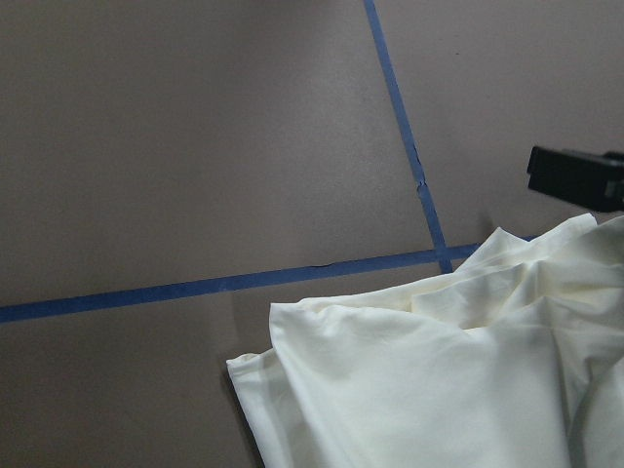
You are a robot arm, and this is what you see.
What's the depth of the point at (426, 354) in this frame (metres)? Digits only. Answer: 0.304
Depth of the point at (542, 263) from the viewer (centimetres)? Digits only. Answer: 33.4
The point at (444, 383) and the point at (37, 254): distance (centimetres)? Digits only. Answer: 27.9
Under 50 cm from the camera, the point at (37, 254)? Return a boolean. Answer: True
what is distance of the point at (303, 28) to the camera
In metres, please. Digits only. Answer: 0.393
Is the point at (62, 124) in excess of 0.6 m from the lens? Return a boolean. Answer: False
